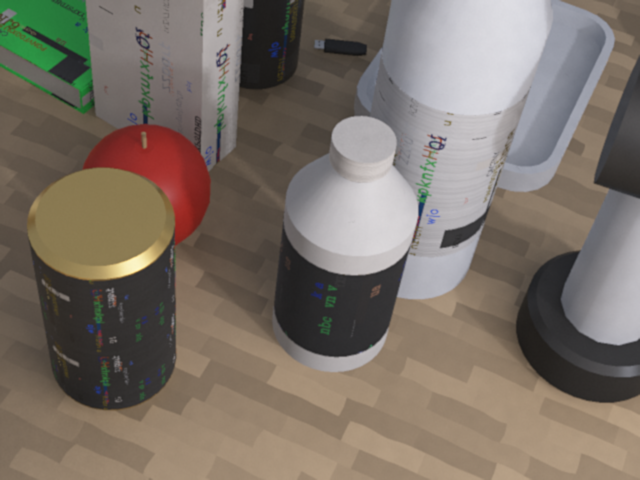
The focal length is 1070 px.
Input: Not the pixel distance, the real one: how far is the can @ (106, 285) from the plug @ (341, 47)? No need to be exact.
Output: 13 inches
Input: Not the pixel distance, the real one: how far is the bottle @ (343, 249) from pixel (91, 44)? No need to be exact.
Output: 9 inches
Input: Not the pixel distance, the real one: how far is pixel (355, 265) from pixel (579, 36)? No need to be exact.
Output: 14 inches
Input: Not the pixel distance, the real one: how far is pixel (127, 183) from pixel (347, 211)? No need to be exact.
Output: 4 inches
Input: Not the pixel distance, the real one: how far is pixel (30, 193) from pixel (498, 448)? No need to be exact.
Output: 12 inches
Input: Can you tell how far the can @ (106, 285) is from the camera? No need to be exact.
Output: 18 inches
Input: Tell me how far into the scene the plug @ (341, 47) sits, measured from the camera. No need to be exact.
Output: 29 inches
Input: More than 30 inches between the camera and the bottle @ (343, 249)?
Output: No
